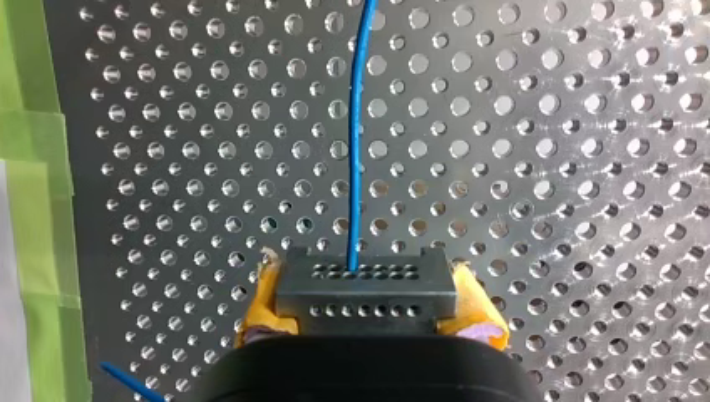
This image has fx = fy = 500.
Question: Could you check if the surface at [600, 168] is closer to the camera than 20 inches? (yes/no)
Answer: Yes

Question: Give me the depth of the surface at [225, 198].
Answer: 10.7 inches

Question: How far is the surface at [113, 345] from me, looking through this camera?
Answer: 12.0 inches

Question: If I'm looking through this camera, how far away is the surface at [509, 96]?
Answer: 9.3 inches

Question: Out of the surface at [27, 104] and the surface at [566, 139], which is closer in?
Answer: The surface at [566, 139]

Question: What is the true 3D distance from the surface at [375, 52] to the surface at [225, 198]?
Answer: 4.3 inches

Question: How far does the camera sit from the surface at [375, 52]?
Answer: 9.5 inches

